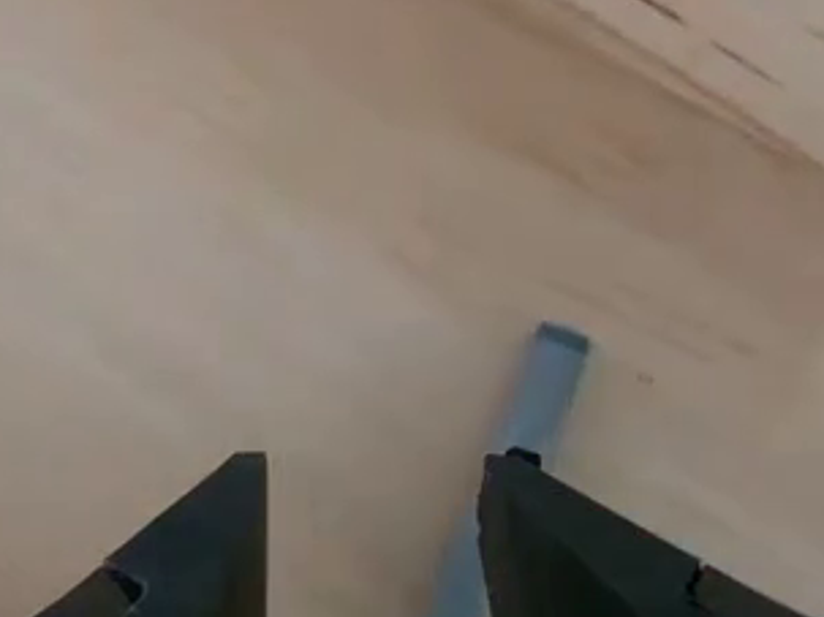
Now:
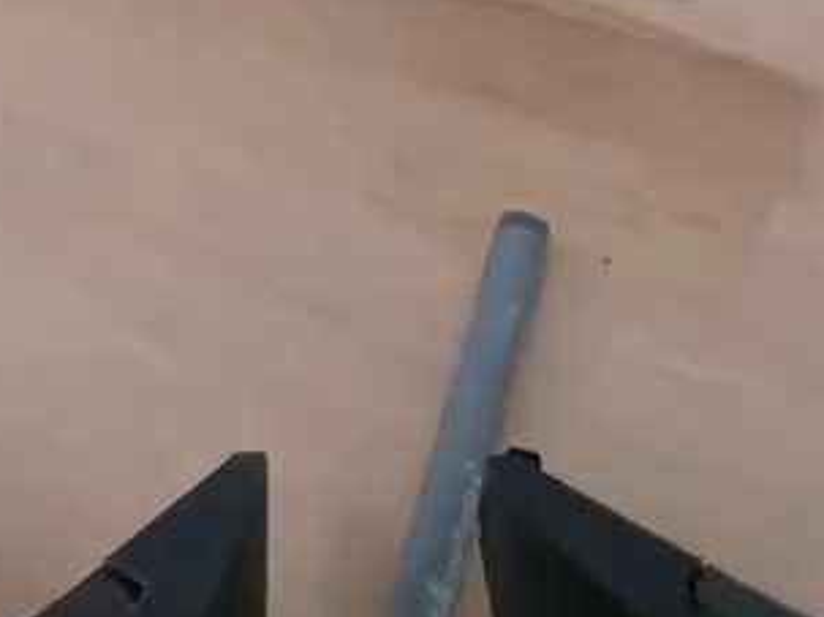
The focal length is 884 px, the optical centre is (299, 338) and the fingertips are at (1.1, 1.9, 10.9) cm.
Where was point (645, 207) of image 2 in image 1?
[692, 325]
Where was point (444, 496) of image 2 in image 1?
[453, 616]
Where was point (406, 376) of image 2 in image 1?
[423, 468]
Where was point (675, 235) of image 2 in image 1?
[718, 361]
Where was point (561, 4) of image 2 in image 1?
[633, 56]
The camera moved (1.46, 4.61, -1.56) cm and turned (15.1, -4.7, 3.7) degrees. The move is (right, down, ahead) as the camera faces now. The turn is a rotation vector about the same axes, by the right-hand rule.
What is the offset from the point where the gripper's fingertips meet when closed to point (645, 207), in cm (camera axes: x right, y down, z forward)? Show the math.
Match in image 1: (692, 325)
Lens distortion: small
Without the rotation = (692, 325) rotated by (-15.1, 4.7, -3.7) degrees = (801, 537)
Disparity in y = 537 - 207 = 330 px
Pixels from centre = 537 - 338 = 199 px
Depth = (focal length * move down - pixels from centre * move ahead) / disparity = (884 * 4.61 - 199 * (-1.56)) / 330 = (4075.24 - (-310.44)) / 330 = 4385.68 / 330 = 13.3 cm
Right of the camera = (x - centre x) * depth / focal length = (645 - 299) * 13.3 / 884 = 5.2 cm
Down from the camera = (y - centre y) * depth / focal length = (207 - 338) * 13.3 / 884 = -2.0 cm
Offset = (right, down, depth) - fingertips = (5.2, -2.0, 13.3) - (1.1, 1.9, 10.9) = (4.1, -3.9, 2.4) cm
Would the fingertips close on that exact spot? no
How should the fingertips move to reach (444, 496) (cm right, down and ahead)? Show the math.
Match in image 1: (453, 616)
Lens distortion: small
Without the rotation = (453, 616) rotated by (-15.1, 4.7, -3.7) degrees = (584, 896)
Disparity in y = 896 - 496 = 400 px
Pixels from centre = 896 - 338 = 558 px
Depth = (focal length * move down - pixels from centre * move ahead) / disparity = (884 * 4.61 - 558 * (-1.56)) / 400 = (4075.24 - (-870.48)) / 400 = 4945.72 / 400 = 12.4 cm
Right of the camera = (x - centre x) * depth / focal length = (444 - 299) * 12.4 / 884 = 2.0 cm
Down from the camera = (y - centre y) * depth / focal length = (496 - 338) * 12.4 / 884 = 2.2 cm
Offset = (right, down, depth) - fingertips = (2.0, 2.2, 12.4) - (1.1, 1.9, 10.9) = (0.9, 0.3, 1.5) cm
Would the fingertips close on that exact spot? maybe
